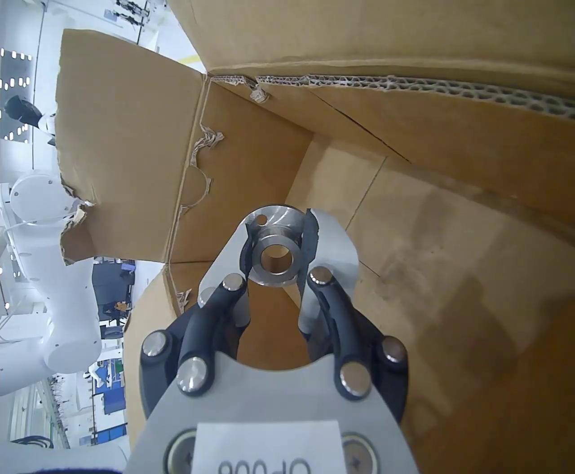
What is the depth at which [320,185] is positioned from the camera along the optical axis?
0.278m

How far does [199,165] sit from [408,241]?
0.746 ft

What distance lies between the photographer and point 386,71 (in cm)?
6.3

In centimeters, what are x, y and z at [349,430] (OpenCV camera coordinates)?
(1.6, 4.7, 4.7)

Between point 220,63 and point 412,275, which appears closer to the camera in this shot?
point 220,63

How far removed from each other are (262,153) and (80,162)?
0.186 m

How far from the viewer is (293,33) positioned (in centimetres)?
8.0

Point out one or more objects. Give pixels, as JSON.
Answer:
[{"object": "metal flange", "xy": [274, 276]}]

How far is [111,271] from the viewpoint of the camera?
4353mm

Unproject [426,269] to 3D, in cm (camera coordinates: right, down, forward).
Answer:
(12.7, 3.5, 18.1)

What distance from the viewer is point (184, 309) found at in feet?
0.770

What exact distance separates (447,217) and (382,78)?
15.3cm

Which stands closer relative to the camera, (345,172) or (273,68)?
(273,68)

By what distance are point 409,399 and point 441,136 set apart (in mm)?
224

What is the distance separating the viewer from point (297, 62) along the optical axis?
0.297 ft

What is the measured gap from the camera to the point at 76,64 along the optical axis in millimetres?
163

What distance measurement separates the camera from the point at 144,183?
230mm

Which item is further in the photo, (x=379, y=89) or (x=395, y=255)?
(x=395, y=255)
